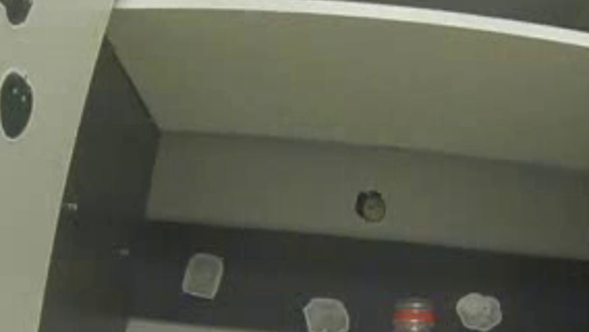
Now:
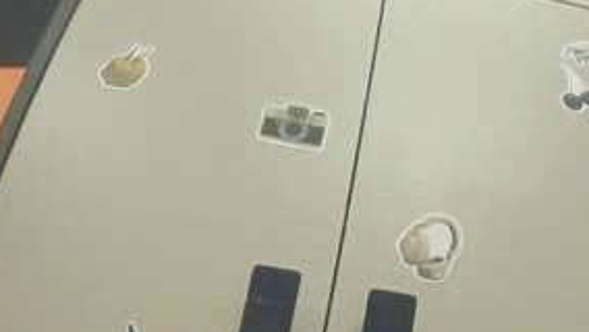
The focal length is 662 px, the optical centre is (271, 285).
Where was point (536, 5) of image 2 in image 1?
out of view
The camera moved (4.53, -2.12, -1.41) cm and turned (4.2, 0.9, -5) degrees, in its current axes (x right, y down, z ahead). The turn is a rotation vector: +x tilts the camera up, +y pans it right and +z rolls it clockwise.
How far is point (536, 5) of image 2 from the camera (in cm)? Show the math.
Match in image 1: out of view, so can't triangulate
Estimated depth: about 52.0 cm
